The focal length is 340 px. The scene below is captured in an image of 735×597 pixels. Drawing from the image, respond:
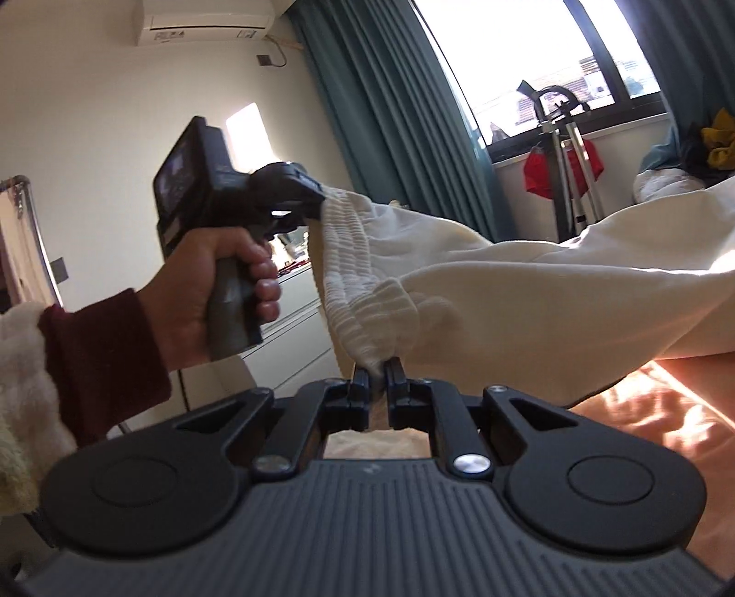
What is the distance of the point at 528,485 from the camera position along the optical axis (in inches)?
1.87

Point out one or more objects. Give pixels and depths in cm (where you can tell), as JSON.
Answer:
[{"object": "orange bedding", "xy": [643, 413]}, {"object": "cream trousers", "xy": [528, 294]}, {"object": "teal curtain", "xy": [390, 115], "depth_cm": 177.8}]

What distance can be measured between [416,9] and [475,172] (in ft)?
3.60

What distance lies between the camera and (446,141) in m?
1.62

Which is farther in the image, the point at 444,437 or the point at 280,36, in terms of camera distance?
the point at 280,36

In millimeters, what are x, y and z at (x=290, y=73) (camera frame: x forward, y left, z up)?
(1827, 531, 1347)

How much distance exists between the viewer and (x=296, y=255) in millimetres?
1676

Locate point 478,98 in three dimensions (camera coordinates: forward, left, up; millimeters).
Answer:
(1598, -566, 1020)

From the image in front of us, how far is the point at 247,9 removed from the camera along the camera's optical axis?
1402 millimetres

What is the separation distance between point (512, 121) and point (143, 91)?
6.121ft

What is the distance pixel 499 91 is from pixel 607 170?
70.9cm

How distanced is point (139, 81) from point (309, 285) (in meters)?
1.33

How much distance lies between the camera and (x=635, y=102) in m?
1.08

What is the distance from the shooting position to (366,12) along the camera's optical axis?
5.067 ft

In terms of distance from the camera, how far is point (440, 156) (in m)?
1.67

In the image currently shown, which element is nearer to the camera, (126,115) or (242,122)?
(126,115)

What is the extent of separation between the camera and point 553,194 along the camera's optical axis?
32.57 inches

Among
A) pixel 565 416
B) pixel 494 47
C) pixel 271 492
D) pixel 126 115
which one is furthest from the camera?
pixel 494 47
